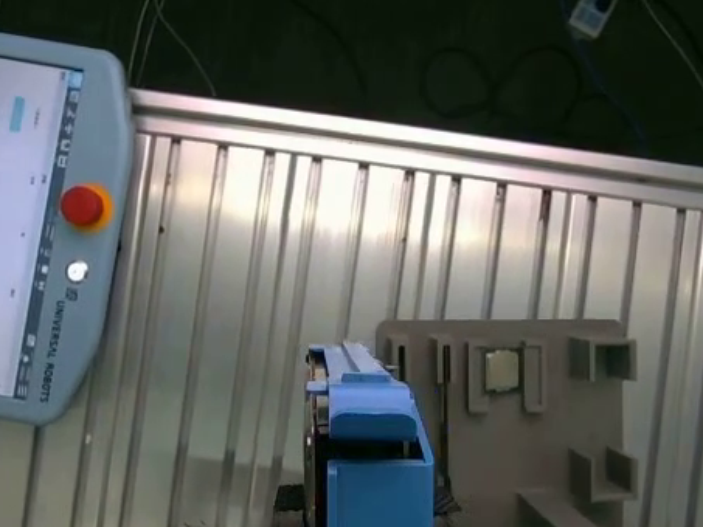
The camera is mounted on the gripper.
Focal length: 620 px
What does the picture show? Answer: A ribbed metal table seen from above, with a Universal Robots control tablet on the left, a blue gripper part at the bottom and a grey board with raised holders on the right.
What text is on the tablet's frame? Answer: Universal Robots
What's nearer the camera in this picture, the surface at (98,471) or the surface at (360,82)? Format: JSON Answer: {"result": "surface at (98,471)"}
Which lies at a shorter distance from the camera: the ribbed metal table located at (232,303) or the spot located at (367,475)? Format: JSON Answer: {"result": "spot located at (367,475)"}
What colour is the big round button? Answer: Red
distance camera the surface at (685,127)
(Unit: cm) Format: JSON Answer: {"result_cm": 143.5}
